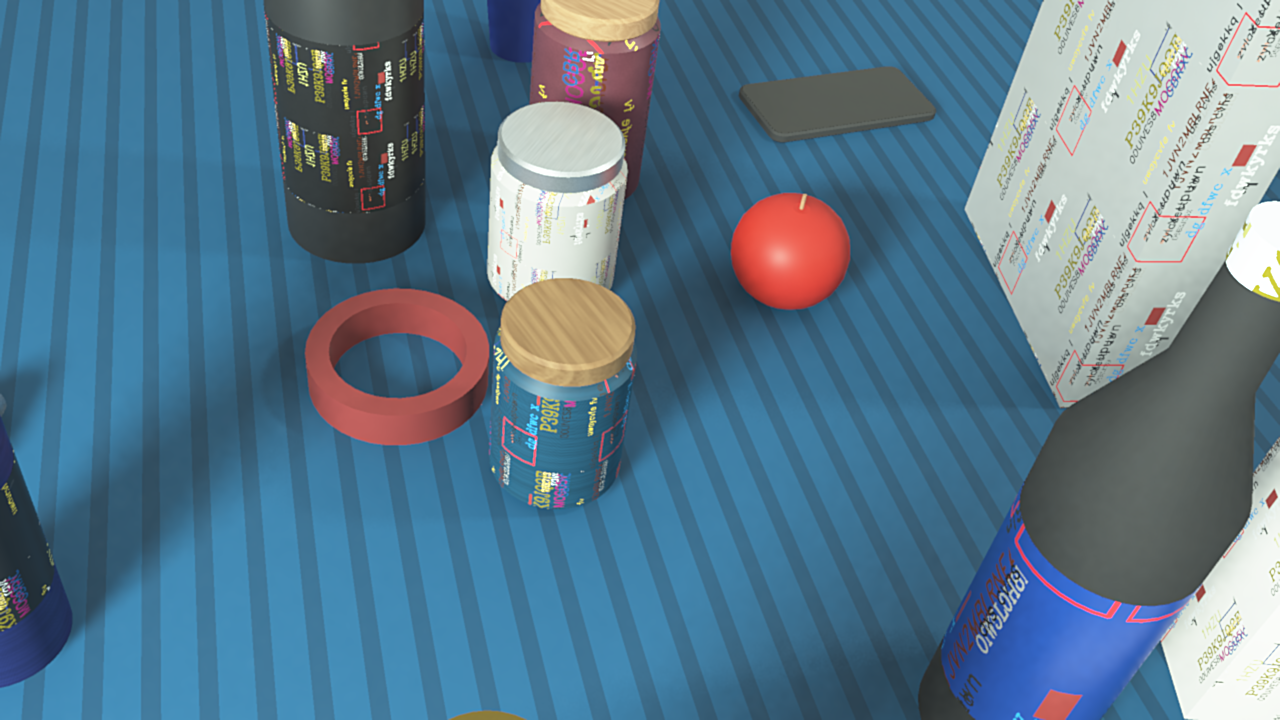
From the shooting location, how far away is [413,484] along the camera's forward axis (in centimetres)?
65.7

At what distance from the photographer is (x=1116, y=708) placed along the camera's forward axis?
23.98 inches

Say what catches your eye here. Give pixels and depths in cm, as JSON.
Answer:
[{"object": "phone", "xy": [835, 103], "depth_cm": 95.7}, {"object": "jar", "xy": [555, 197], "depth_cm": 69.5}]

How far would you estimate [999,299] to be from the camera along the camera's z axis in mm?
824

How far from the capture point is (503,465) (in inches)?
25.31

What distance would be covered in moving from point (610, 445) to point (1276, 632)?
0.320 m

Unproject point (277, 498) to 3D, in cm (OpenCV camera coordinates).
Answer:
(-18.8, 7.2, 64.1)

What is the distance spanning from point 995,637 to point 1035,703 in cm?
3.4

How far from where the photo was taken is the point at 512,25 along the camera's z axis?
0.936 meters

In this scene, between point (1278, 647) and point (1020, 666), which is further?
point (1278, 647)

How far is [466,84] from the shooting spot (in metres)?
0.932

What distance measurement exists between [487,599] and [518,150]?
0.251 m

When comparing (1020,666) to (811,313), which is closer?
(1020,666)

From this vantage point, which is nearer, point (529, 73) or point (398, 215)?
point (398, 215)

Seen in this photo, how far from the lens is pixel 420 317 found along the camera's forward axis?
0.727 metres

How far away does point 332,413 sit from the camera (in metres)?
0.671

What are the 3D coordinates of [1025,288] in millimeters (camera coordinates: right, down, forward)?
(249, -46, 799)

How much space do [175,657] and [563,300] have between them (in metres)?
0.246
